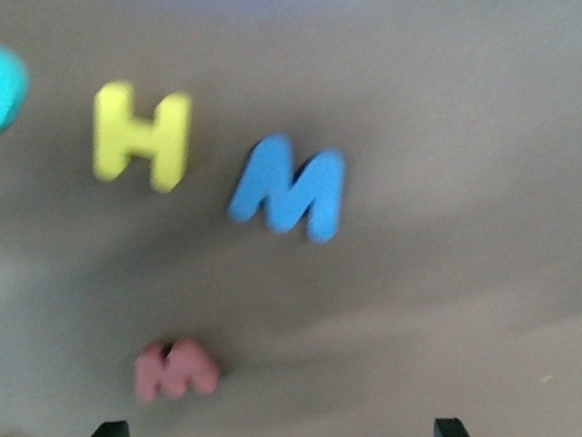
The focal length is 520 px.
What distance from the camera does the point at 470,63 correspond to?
0.167 metres

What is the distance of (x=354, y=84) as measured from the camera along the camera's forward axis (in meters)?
0.173

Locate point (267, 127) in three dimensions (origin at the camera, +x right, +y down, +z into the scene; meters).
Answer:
(-0.008, -0.032, 0.182)

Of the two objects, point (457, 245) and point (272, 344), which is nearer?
point (457, 245)

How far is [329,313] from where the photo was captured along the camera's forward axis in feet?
0.683

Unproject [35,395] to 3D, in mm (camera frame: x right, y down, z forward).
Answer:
(-118, 82, 240)

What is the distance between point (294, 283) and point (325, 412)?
0.222ft

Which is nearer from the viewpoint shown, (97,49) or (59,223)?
(97,49)

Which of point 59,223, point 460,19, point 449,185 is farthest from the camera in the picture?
point 59,223

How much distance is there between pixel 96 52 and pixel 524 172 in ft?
0.501

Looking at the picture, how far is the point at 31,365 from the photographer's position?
0.233m

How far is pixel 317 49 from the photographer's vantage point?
0.559 ft

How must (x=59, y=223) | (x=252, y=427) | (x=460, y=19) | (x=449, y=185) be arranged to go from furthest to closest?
(x=252, y=427)
(x=59, y=223)
(x=449, y=185)
(x=460, y=19)

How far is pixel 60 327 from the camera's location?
0.223m

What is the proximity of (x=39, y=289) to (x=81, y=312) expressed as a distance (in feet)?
0.063

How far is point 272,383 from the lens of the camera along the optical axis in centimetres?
22.5

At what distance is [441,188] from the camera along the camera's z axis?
0.604ft

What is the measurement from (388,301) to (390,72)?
0.088 m

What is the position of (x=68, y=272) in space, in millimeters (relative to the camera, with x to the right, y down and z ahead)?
(-90, 22, 212)

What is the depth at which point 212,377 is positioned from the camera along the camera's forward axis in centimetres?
22.1

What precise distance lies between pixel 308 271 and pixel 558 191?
9.7cm

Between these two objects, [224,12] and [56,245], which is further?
[56,245]

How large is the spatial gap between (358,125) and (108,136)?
86 millimetres
